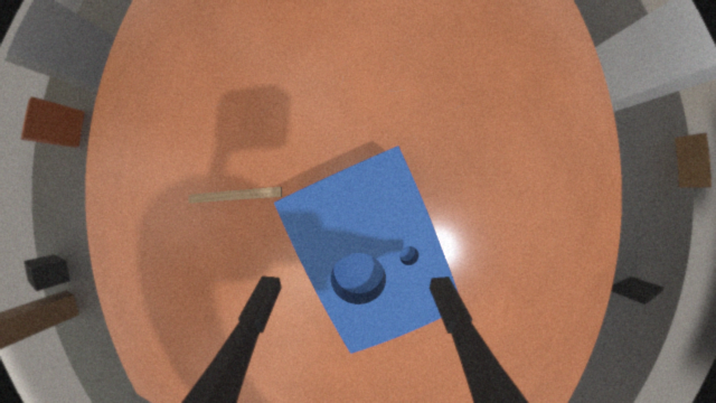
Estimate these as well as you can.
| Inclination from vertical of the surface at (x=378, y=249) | 90° |
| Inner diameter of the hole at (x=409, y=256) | 1.3 centimeters |
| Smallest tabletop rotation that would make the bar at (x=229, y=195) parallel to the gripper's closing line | 4° |
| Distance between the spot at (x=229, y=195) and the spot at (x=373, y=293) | 14.5 centimeters |
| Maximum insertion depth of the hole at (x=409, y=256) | 1.2 centimeters |
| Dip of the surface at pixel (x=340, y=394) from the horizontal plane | 0° |
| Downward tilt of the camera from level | 88° |
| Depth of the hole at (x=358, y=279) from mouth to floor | 2.0 centimeters |
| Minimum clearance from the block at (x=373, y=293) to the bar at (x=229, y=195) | 0.8 centimeters |
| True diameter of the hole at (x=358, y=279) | 3.7 centimeters |
